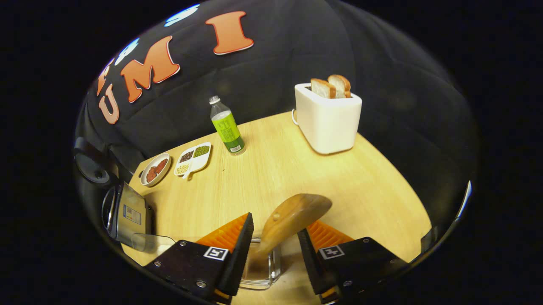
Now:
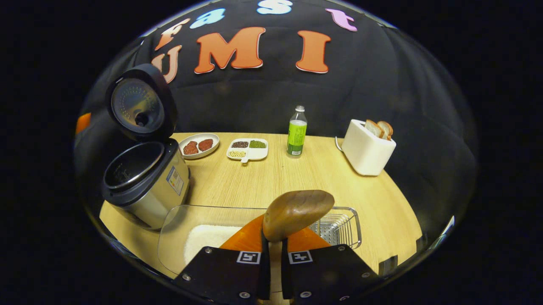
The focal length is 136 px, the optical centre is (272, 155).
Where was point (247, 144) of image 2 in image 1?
[193, 153]
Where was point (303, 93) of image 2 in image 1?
[235, 75]
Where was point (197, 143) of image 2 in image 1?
[155, 168]
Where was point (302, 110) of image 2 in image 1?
[216, 101]
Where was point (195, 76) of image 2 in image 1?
[132, 105]
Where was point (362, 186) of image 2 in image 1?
[329, 170]
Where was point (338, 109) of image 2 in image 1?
[285, 77]
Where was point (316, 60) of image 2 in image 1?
[235, 39]
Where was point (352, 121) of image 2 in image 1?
[295, 87]
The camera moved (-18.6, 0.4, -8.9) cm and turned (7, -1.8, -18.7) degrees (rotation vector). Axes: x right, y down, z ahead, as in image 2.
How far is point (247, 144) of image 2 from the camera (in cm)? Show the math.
Match in image 1: (193, 153)
Lens distortion: too large to triangulate
Depth ≈ 58.0 cm
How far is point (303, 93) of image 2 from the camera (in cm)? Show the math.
Match in image 1: (235, 75)
Lens distortion: too large to triangulate
Depth ≈ 59.5 cm
